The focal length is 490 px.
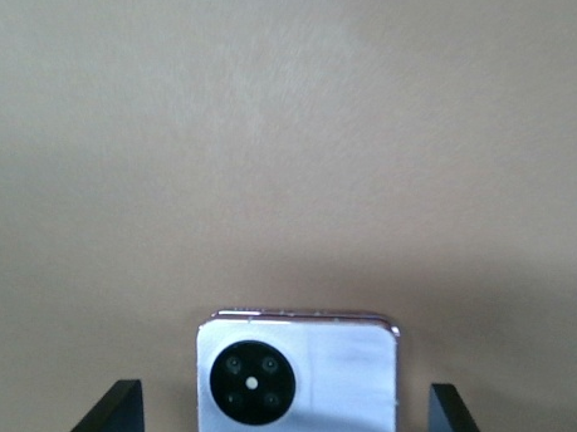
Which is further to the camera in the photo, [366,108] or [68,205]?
[68,205]

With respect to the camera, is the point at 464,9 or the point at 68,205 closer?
the point at 464,9

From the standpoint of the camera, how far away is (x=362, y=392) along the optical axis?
0.561 feet

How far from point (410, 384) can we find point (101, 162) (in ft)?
0.497

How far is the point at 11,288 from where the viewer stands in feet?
0.702

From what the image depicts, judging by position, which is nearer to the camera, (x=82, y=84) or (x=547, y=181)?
(x=547, y=181)

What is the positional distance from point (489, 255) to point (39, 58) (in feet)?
0.642

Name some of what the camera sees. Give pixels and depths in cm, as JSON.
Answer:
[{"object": "small lilac phone", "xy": [298, 417], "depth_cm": 17.5}]

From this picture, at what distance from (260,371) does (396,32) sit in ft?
0.439

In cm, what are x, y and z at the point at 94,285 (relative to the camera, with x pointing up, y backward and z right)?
(-2.9, -20.6, -8.0)

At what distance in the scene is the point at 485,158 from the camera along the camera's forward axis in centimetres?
17.3

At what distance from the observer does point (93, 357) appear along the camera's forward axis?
0.208m

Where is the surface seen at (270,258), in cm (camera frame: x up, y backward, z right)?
(-1.6, -19.1, -0.7)

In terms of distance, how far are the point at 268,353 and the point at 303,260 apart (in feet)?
0.122

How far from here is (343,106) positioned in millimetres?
183

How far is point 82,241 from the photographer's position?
20.7 centimetres

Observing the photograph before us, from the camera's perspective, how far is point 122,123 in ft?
0.657

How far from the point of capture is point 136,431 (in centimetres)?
14.8
